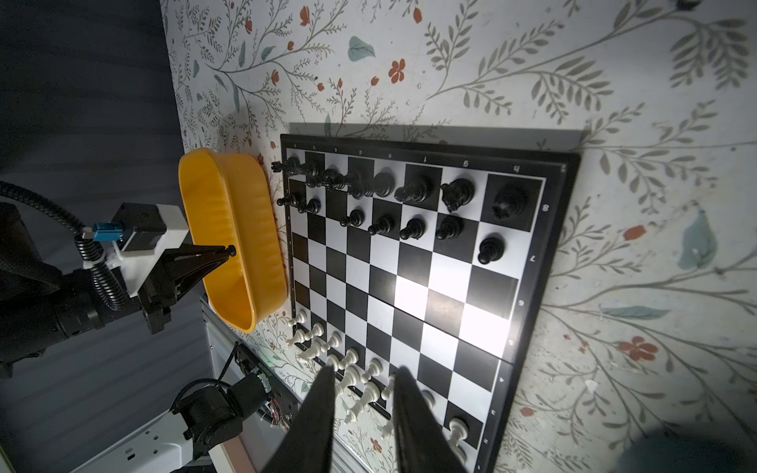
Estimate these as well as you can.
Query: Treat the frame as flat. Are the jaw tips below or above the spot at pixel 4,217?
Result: Below.
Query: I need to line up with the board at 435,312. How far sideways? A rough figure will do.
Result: Right: 0.06 m.
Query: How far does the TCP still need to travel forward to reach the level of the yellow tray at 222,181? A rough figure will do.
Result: 0.25 m.
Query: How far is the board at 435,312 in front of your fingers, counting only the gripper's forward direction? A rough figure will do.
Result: 0.11 m.
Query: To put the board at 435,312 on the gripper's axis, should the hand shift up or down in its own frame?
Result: Down.
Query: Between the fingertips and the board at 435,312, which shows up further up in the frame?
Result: The board at 435,312.
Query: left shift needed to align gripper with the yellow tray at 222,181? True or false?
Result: True.
